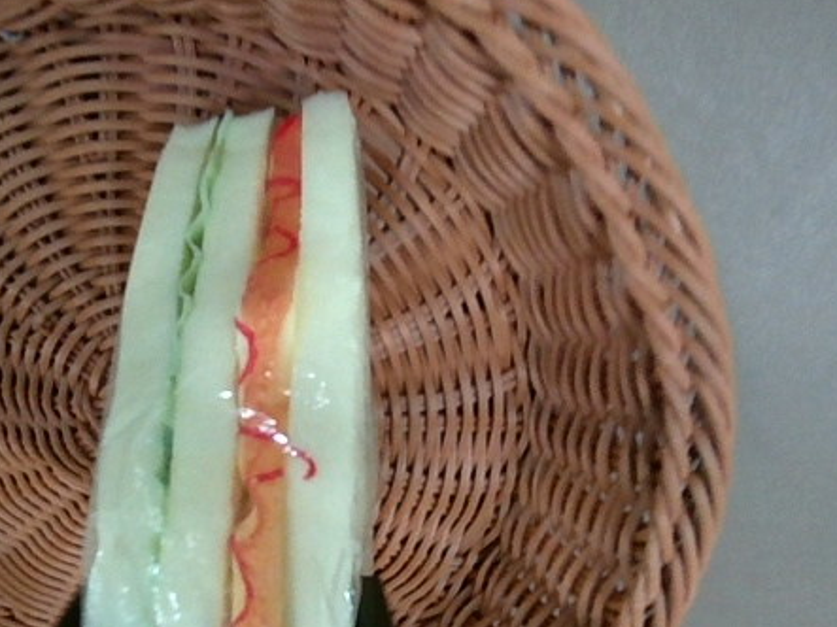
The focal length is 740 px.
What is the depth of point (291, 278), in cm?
14.8
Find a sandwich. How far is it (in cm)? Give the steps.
Position in the image: (235, 469)
Edges: (99, 446), (374, 468)
Size in pixels = √((374 − 99)² + (468 − 446)²) = 276 px
Physical size ≈ 5.2 cm
Depth = focal length × physical size / size in pixels = 740 × 5.2 / 276 = 13.9 cm
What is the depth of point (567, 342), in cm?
18.5
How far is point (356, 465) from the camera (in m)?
0.136
